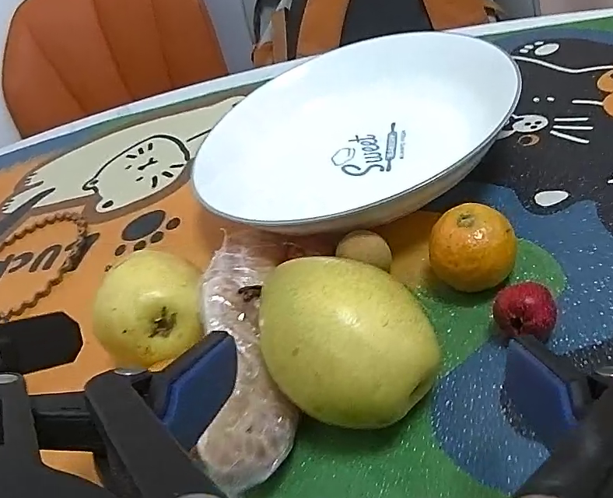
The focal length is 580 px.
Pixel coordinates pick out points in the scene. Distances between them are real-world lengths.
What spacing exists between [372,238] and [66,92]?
105.8cm

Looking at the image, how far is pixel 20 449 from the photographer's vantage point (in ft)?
0.23

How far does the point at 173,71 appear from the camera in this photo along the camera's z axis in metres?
1.11

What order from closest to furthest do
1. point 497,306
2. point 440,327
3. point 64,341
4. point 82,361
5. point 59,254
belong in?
point 64,341, point 497,306, point 440,327, point 82,361, point 59,254

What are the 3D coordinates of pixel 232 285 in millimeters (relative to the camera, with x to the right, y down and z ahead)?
(-33, 16, 253)

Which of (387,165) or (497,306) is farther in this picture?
(387,165)

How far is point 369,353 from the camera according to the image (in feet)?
0.62

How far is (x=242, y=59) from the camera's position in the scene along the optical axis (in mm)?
1164

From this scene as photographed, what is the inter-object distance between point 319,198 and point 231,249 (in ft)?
0.21

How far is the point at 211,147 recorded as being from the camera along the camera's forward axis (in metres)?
0.37

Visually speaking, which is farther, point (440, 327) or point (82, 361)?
point (82, 361)

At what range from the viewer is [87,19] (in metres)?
1.09

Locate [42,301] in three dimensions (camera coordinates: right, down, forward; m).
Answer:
(-0.190, 0.040, 0.386)

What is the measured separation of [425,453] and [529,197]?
14.7 centimetres

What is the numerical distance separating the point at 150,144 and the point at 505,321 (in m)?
0.40

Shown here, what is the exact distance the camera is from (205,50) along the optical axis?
105.9cm

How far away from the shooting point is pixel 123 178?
48.5 centimetres

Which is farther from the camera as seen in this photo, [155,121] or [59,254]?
[155,121]

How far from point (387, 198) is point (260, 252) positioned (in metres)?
0.08

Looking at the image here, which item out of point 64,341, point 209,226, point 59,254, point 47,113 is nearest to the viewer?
point 64,341

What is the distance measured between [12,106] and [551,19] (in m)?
1.05

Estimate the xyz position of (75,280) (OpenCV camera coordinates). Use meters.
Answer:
(-0.164, 0.024, 0.387)

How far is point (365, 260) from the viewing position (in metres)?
0.27
